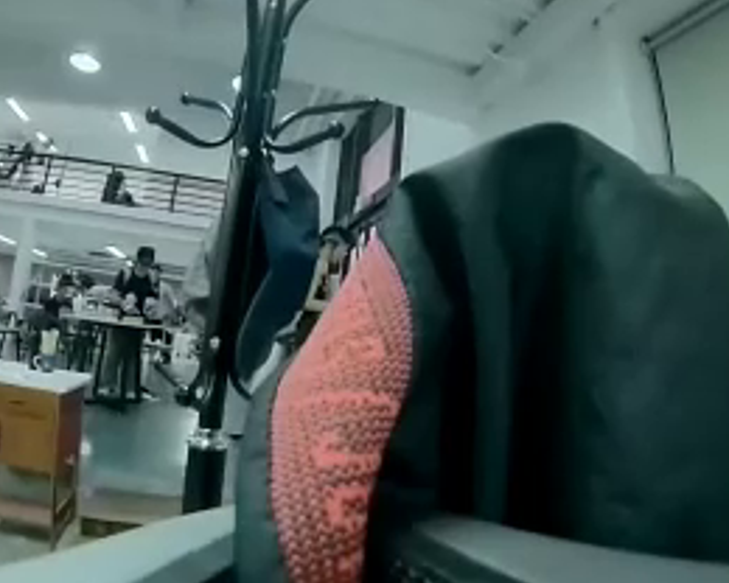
> How much deeper does the coat rack located at 245,183 sit in the image than the spot at pixel 396,287?
A) 0.4 meters
B) 0.2 meters
A)
> For this image, determine the depth of the spot at pixel 461,54.
A) 1.3 meters
B) 2.4 meters
C) 0.7 meters
B)
> I want to know how far the spot at pixel 447,46 is from the camera.
A) 2.3 meters
B) 3.5 meters
A)
> Give me the range from the camera to the spot at pixel 32,469.
A) 1.4 meters
B) 0.9 meters
C) 2.2 meters
D) 0.6 meters
A)
